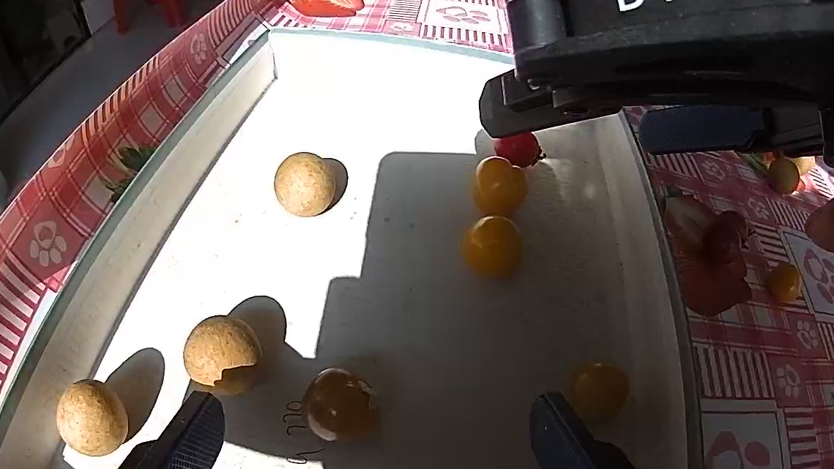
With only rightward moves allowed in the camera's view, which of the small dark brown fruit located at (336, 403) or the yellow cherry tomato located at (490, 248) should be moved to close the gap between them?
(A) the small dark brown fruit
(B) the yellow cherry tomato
A
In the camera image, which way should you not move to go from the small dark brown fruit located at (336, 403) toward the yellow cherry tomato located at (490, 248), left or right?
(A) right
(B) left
B
